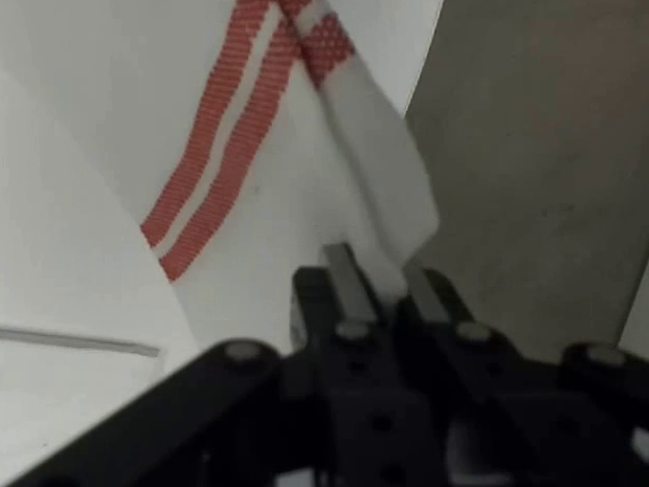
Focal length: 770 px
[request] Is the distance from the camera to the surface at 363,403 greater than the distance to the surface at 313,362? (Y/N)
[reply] N
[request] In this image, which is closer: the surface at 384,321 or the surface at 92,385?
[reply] The surface at 384,321 and the surface at 92,385 differ in depth, and the closer of them is the surface at 384,321.
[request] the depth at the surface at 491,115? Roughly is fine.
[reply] Looking through the camera, the surface at 491,115 is about 136 cm away.
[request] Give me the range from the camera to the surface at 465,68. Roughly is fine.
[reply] The camera sees the surface at 465,68 at a depth of 129 cm.
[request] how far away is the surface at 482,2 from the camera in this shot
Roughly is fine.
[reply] From the viewpoint of this photo, the surface at 482,2 is 123 cm away.
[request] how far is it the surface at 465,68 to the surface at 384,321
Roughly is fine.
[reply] The actual distance between the surface at 465,68 and the surface at 384,321 is close to 120 cm.
